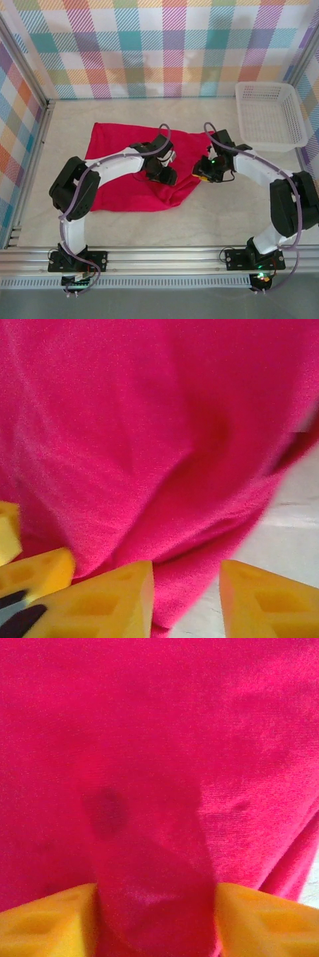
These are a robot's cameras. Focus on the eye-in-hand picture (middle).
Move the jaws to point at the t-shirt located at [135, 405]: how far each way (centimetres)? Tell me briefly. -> Adjust 2.4 centimetres left and 4.1 centimetres up.
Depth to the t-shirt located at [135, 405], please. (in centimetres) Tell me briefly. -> Approximately 13.6 centimetres.
